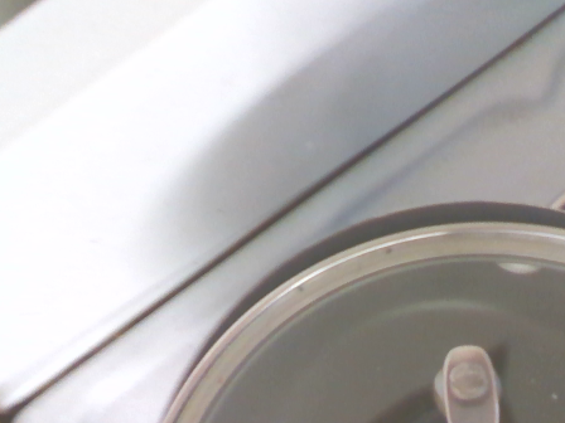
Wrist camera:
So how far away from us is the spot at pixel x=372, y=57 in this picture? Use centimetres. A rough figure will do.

25 centimetres

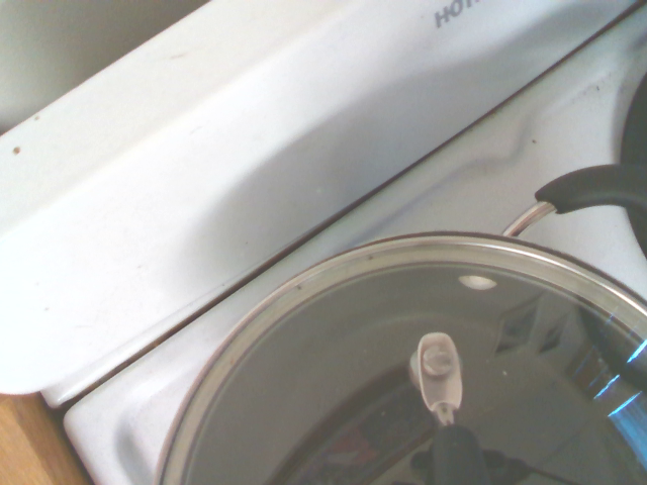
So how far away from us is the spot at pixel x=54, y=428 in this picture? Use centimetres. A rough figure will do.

27 centimetres

